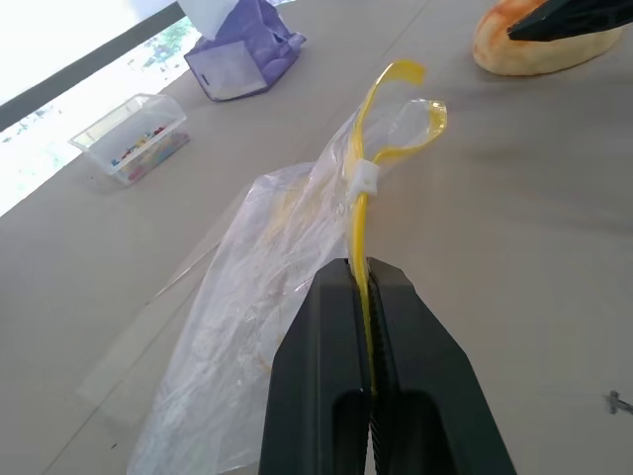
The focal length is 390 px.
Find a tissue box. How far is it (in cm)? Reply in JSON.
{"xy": [242, 53], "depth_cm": 41.2}
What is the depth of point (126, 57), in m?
0.744
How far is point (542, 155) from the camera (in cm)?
20.8
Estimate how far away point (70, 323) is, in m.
0.267
